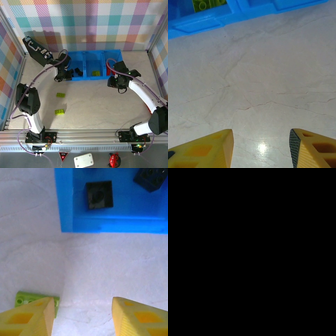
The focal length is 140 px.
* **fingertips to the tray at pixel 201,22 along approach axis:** 15.3cm
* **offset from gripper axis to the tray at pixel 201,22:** Left 8.7cm, up 6.5cm
